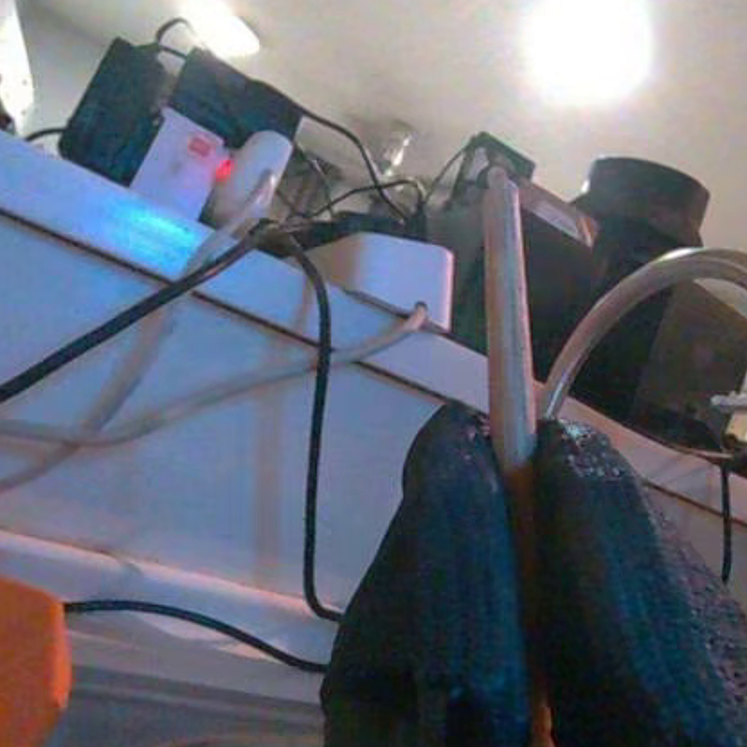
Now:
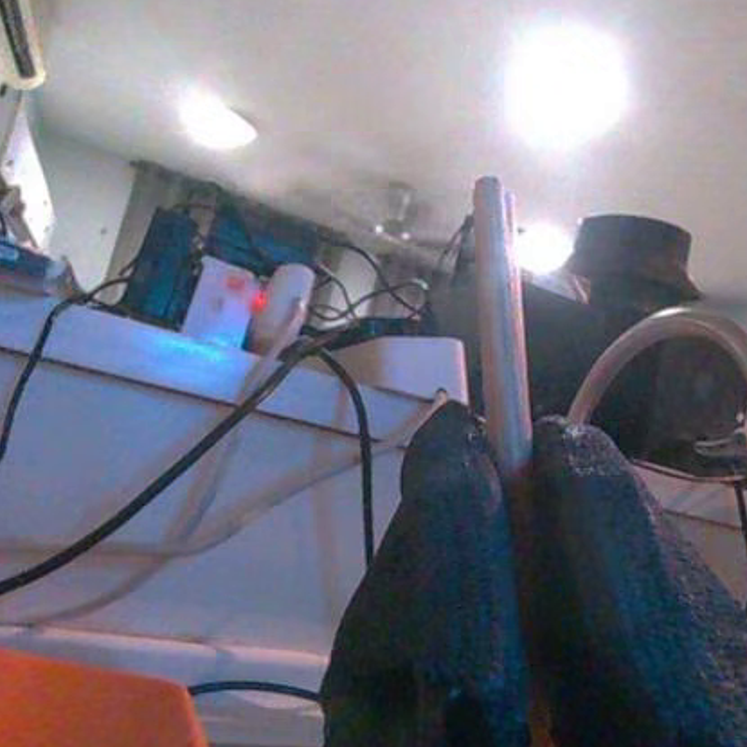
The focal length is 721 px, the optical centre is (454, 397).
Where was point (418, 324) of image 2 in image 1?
[404, 228]
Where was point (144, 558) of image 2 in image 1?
[47, 447]
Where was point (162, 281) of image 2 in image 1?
[111, 130]
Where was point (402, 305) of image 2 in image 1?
[390, 208]
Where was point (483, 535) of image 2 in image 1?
on the gripper
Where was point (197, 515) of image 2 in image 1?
[116, 406]
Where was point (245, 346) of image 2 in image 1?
[202, 219]
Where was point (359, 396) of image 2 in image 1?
[325, 297]
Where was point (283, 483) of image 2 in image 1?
[223, 384]
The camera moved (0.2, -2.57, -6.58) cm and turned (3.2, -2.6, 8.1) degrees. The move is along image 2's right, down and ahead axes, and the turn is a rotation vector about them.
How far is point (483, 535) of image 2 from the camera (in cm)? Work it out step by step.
Same point in image 1: it moves with the camera, so can't triangulate
Depth: about 7.1 cm
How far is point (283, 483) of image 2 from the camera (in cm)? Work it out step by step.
Same point in image 1: (223, 384)
Lens distortion: small
Without the rotation = (223, 384) rotated by (-3.2, 2.6, -8.1) degrees = (261, 454)
Parallax in y = 454 - 483 = -29 px
Pixels from centre = 454 - 397 = 57 px
Depth = (focal length * move down - pixels from centre * move ahead) / parallax = (721 * (-2.57) - 57 * (-6.58)) / (-29) = (-1852.97 - (-375.06)) / (-29) = -1477.91 / (-29) = 51.0 cm
